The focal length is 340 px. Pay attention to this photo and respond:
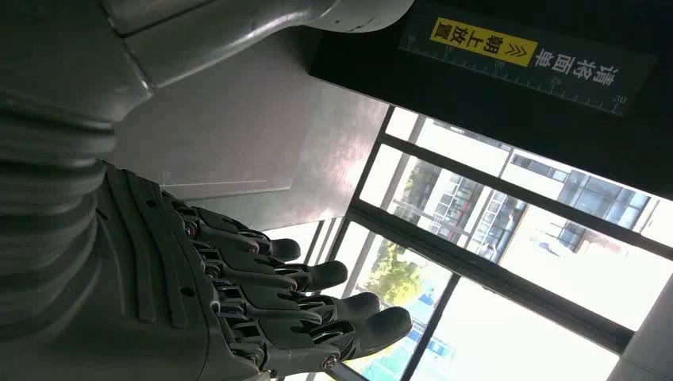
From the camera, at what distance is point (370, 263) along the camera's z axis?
89.11 inches

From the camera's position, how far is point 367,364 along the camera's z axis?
2193 millimetres

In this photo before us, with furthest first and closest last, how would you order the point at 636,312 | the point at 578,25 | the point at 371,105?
the point at 636,312 → the point at 371,105 → the point at 578,25

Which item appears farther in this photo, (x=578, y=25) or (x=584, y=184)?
(x=584, y=184)

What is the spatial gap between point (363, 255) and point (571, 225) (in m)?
1.207

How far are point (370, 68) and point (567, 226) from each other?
196.0cm

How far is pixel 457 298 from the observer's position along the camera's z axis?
2019 millimetres

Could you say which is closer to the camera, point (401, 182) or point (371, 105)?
point (371, 105)

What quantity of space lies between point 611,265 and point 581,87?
198.0 cm

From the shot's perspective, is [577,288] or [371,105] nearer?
[371,105]

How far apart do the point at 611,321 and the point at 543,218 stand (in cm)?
59.2

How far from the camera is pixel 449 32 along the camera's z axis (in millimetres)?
318

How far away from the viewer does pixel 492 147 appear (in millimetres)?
2018

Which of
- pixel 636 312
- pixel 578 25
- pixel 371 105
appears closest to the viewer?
pixel 578 25

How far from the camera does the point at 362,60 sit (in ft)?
1.173

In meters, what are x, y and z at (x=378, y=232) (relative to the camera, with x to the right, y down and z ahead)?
(0.278, 0.249, 2.222)

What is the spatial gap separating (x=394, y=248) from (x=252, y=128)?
1.966 meters

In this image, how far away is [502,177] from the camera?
78.37 inches

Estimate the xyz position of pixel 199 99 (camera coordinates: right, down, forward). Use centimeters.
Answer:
(-10.8, -7.5, 26.8)

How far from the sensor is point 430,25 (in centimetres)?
32.5

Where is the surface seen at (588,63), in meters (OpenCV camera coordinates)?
(0.206, -0.107, 0.276)

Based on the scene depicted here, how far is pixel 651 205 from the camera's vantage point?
171.2 centimetres

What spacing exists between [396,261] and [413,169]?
601mm
